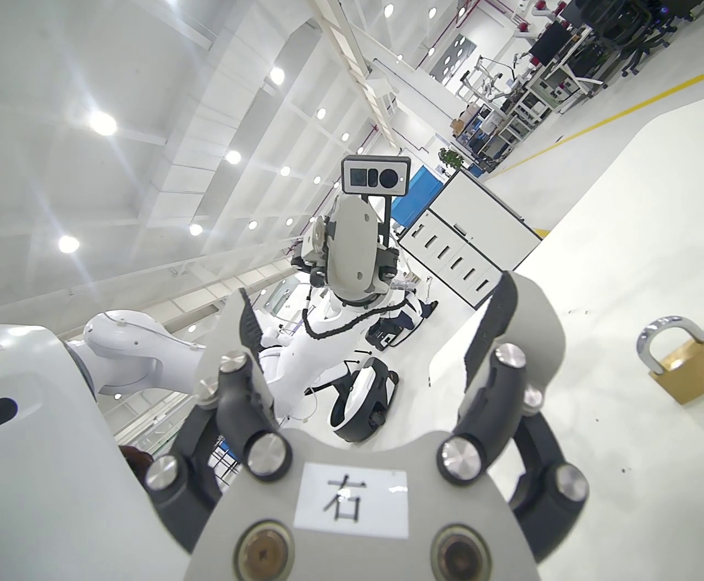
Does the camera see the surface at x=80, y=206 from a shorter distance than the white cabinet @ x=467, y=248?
No
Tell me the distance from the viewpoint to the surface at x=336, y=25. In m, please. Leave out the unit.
3.190
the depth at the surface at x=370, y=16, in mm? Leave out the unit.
3959
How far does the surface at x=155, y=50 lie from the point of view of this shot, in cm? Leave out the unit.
220.8
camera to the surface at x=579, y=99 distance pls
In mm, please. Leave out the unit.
3897
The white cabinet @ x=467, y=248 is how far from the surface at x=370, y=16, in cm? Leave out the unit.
438.8
